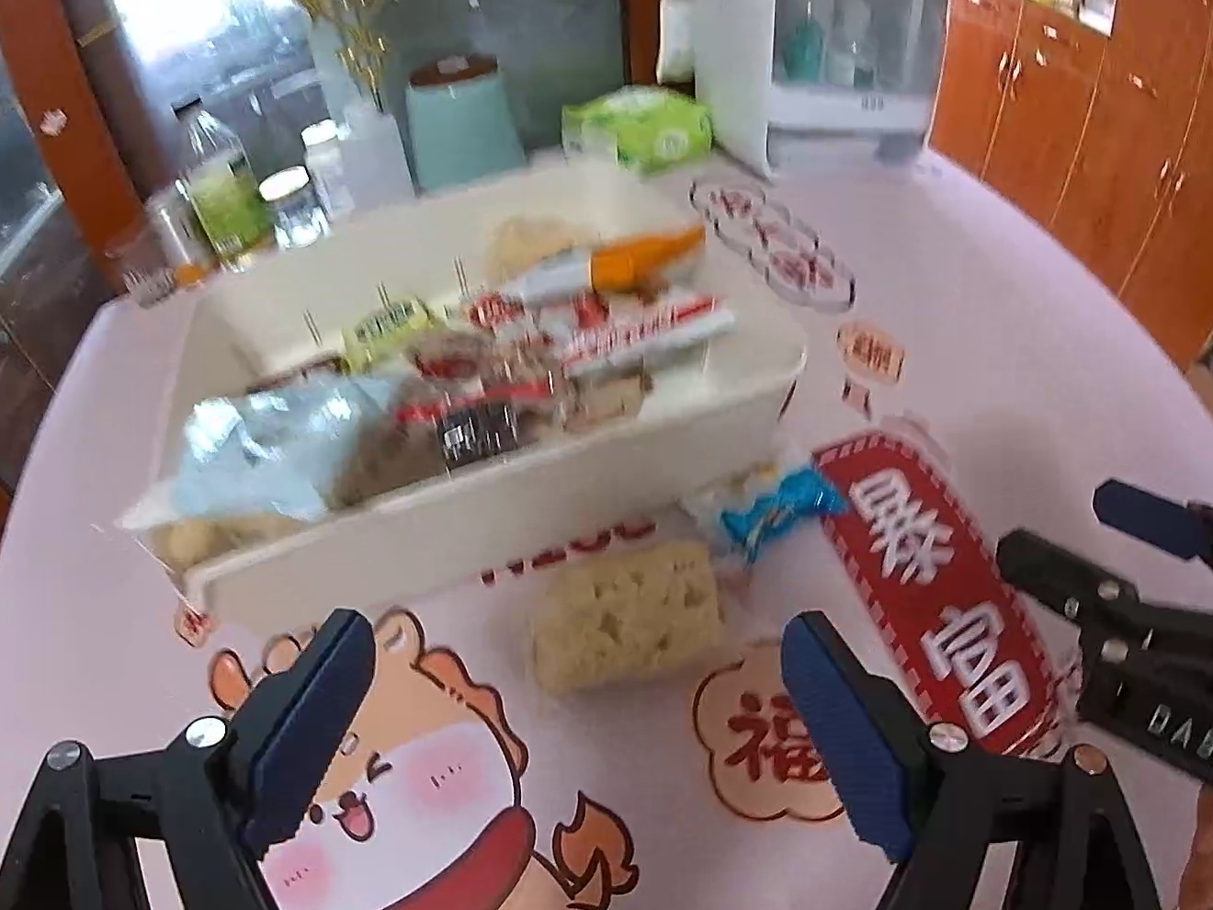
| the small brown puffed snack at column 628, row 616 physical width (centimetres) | 5.5 |
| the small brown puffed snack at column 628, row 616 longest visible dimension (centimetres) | 8.2 |
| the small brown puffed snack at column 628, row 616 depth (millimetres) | 232 |
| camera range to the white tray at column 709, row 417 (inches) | 9.1 |
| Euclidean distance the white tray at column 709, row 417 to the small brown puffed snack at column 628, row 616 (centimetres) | 9.0 |
